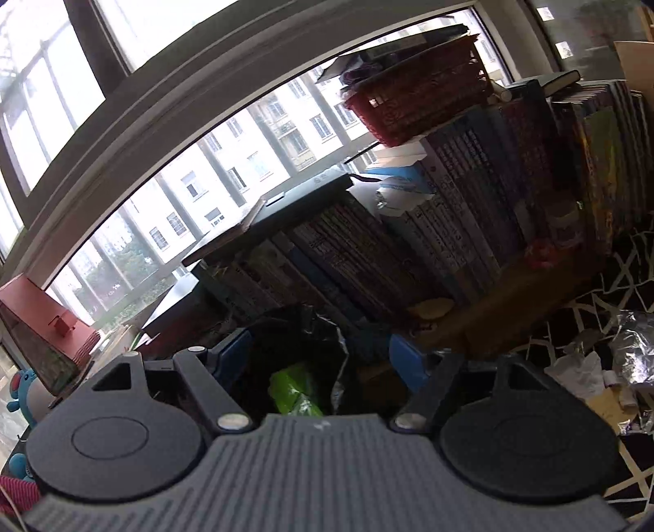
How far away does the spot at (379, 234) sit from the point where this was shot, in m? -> 0.389 m.
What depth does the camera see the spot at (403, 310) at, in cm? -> 42.2 cm.
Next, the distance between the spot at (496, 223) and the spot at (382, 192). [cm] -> 16.7 cm.
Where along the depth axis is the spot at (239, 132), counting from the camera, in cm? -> 52.4 cm.
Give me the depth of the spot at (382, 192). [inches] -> 14.4 in.
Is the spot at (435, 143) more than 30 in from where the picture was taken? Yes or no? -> No.
